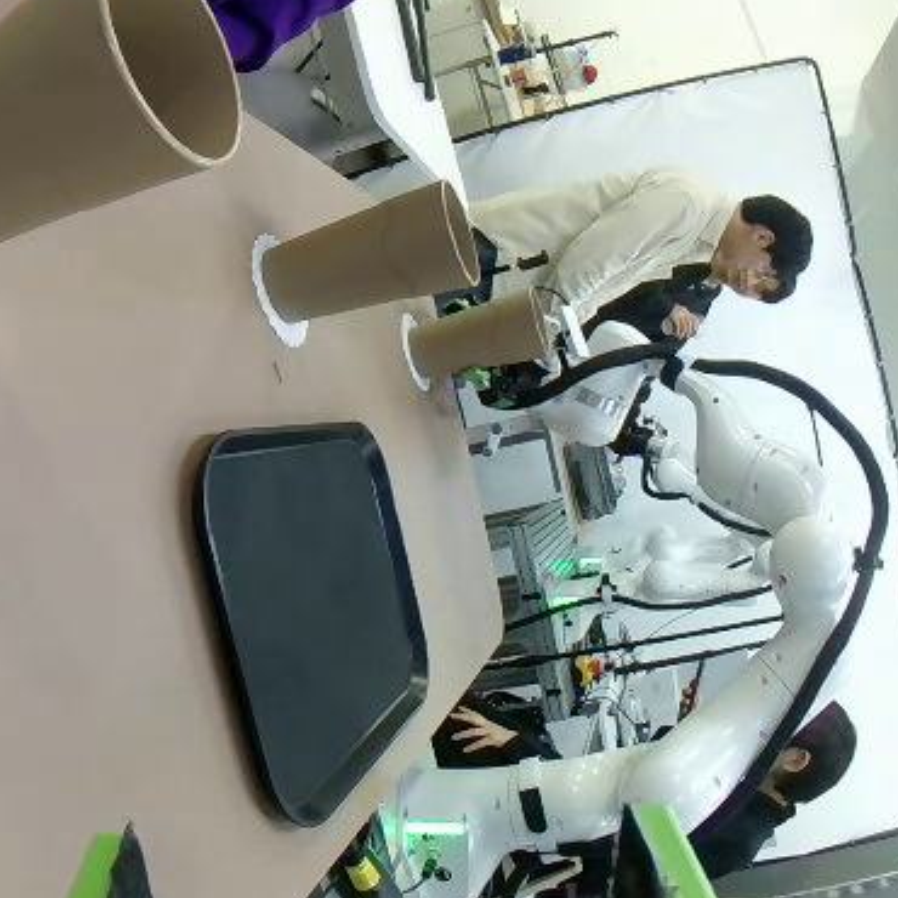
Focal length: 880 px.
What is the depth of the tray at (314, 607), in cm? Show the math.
Physical size ≈ 26.6 cm
Edge pixels: (275, 428), (354, 786)
Size in the image = √((354 - 275)² + (786 - 428)²) = 367 px
Depth = focal length · physical size / size in the image = 880 · 26.6 / 367 = 63.8 cm
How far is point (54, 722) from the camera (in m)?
0.367
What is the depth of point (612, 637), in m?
2.752
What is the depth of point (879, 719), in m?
3.515
